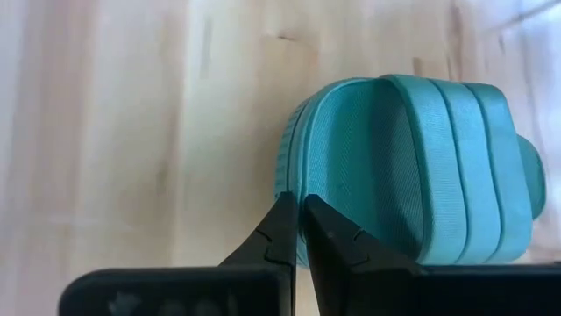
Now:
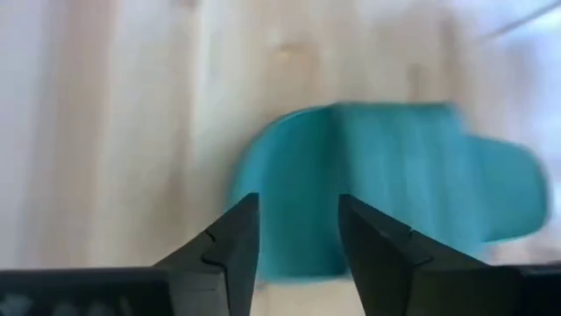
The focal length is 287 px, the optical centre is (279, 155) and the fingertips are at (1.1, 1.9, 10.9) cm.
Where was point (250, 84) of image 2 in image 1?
[243, 76]
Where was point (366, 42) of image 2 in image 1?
[368, 34]
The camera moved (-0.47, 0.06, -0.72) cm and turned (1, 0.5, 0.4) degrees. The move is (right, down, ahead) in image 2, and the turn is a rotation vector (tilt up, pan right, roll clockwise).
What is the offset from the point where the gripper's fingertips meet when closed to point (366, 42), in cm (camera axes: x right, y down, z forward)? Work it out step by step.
Match in image 1: (368, 34)
Lens distortion: small
Without the rotation = (368, 34) rotated by (-1, -0.5, -0.4) degrees = (364, 40)
Parallax in x = 364 - 366 = -2 px, too small to triangulate
Depth by eye ~ 22.3 cm
Right of the camera = (x - centre x) * depth / focal length = (366 - 279) * 22.3 / 287 = 6.8 cm
Down from the camera = (y - centre y) * depth / focal length = (42 - 155) * 22.3 / 287 = -8.8 cm
Offset = (right, down, depth) - fingertips = (6.8, -8.8, 22.3) - (1.1, 1.9, 10.9) = (5.7, -10.7, 11.4) cm
Between the fingers? no
